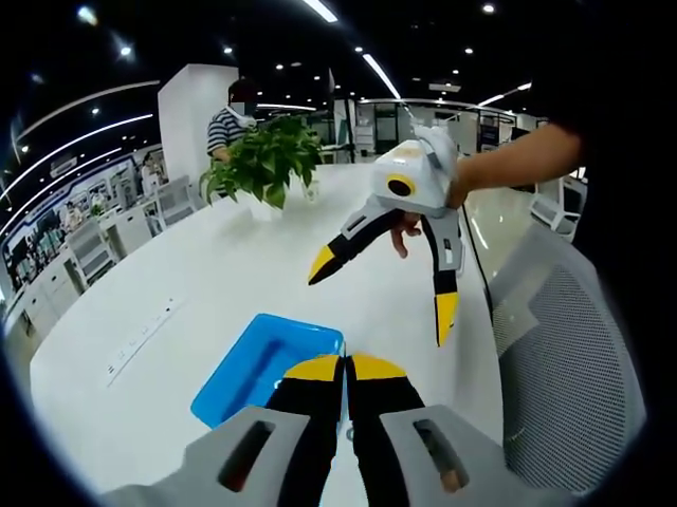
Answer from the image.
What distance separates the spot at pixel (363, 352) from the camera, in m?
about 0.278m
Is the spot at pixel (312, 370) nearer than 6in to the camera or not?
yes
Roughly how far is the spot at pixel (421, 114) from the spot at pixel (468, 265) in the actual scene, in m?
about 6.187m
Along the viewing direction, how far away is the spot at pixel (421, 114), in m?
about 4.927m
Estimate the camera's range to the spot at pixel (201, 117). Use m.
about 2.238m
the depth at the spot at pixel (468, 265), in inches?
about 16.6in
